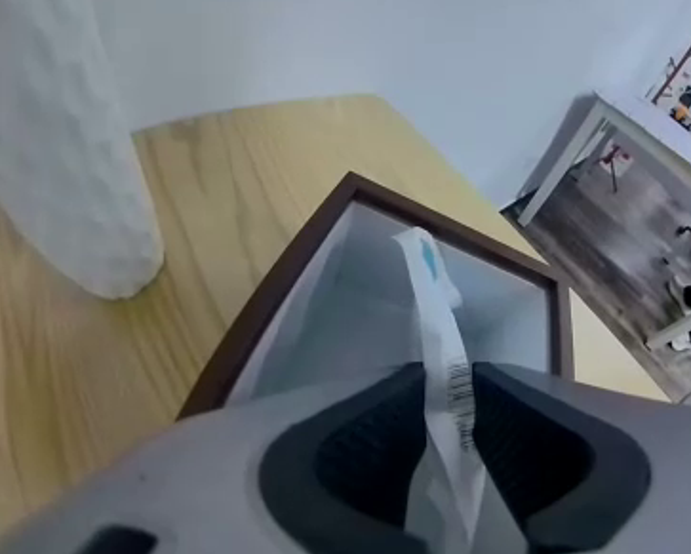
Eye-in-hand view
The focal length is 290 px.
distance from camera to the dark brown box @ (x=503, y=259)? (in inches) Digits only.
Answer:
4.9
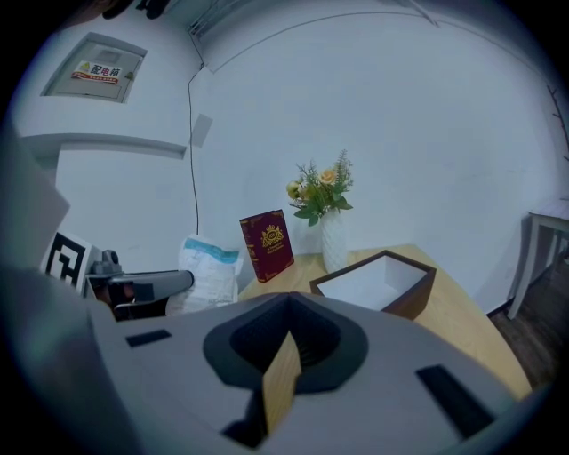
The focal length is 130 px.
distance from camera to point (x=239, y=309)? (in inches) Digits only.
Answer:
2.8
